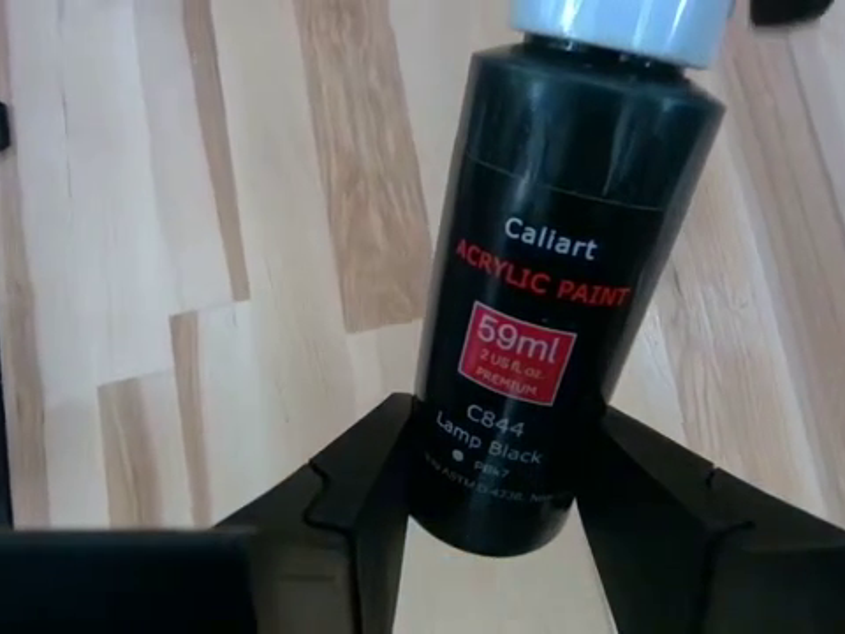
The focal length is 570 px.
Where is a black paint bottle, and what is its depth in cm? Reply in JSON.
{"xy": [573, 265], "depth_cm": 7.3}
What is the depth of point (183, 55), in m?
0.289
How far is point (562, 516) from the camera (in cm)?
9.7
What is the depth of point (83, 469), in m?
0.275
